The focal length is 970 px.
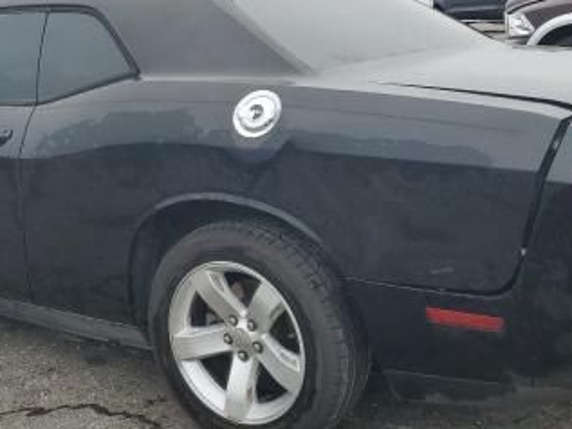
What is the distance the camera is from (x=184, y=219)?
9.86 feet

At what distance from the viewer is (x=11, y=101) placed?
3.38 meters

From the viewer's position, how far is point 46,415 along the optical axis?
3.19 m

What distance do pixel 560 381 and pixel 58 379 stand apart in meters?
1.79

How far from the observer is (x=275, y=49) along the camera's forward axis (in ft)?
9.73

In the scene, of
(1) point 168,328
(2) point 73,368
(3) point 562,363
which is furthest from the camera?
(2) point 73,368

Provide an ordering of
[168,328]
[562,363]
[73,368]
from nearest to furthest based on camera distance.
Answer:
[562,363] < [168,328] < [73,368]

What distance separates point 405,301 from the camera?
2615 millimetres

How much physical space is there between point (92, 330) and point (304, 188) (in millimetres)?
1040

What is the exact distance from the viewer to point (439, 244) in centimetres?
254

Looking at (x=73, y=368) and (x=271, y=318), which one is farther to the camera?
(x=73, y=368)

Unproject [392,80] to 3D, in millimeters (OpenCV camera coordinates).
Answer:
(305, -389, 2851)

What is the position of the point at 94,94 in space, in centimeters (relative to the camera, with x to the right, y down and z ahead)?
(-63, -40, 316)

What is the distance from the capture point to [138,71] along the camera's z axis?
10.2 ft

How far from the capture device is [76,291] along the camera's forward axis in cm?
325

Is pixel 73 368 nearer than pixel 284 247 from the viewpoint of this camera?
No

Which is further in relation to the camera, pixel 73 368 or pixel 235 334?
pixel 73 368

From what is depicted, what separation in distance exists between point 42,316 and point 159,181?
82 cm

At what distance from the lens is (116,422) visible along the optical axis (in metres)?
3.14

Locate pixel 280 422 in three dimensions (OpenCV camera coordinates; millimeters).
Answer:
(-17, 607, 2834)

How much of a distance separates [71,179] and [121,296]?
42cm

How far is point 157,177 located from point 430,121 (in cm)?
86

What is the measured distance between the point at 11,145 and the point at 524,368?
1.82m
